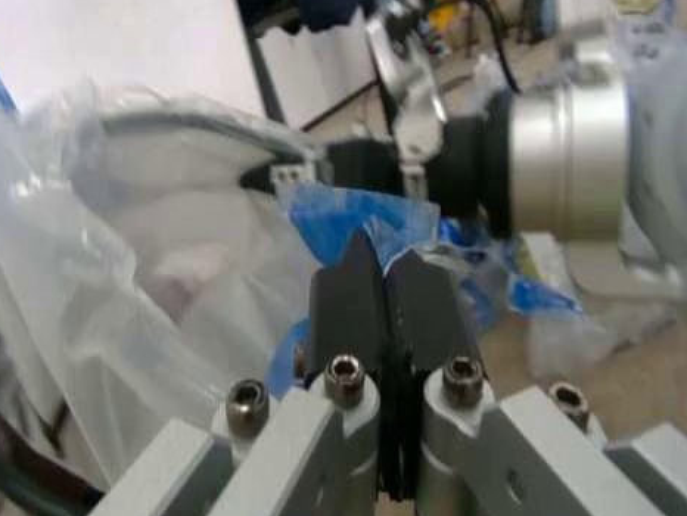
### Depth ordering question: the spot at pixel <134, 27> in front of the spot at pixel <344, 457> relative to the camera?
No.

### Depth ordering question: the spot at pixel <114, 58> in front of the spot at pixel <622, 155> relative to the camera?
No.

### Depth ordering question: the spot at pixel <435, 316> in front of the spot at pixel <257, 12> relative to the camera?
Yes.

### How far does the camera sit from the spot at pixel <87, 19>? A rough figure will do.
I'd say 53 cm.

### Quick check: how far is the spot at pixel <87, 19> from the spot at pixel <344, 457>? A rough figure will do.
Estimated: 58 cm.

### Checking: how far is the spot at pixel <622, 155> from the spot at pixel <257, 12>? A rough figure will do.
I'd say 107 cm.

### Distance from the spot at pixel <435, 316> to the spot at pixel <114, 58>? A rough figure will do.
Around 57 cm.

